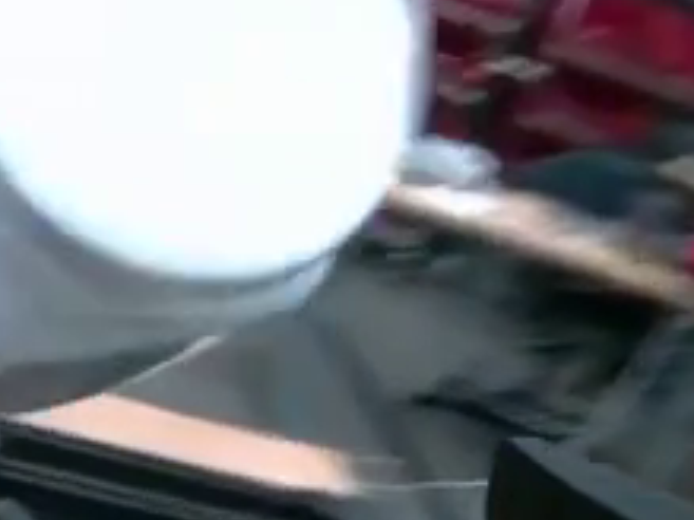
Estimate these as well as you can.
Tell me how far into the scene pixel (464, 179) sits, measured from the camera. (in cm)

286.8 cm from the camera.

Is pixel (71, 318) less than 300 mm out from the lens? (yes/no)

yes

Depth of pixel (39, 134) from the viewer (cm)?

Somewhere near 9.1 cm.

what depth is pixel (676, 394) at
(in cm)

Estimated at 343.0 cm.

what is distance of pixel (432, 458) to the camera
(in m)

It's 3.167 m away.

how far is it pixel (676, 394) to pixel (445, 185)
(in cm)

approx 111.8 cm

